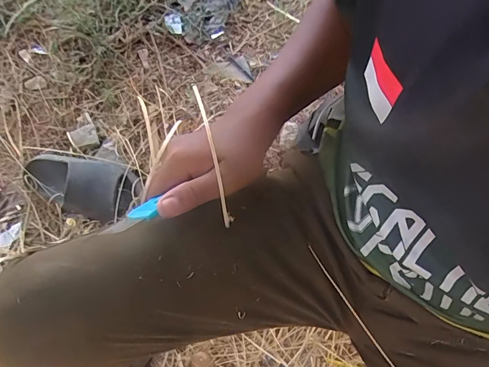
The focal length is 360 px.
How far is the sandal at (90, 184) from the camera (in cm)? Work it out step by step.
Opposite edges: (25, 166), (135, 201)
True span ≈ 23.4 cm
Span in pixels = sqrt((135 - 25)^2 + (201 - 166)^2) = 115 px
Depth = focal length * true span / span in pixels = 360 * 23.4 / 115 = 73.3 cm
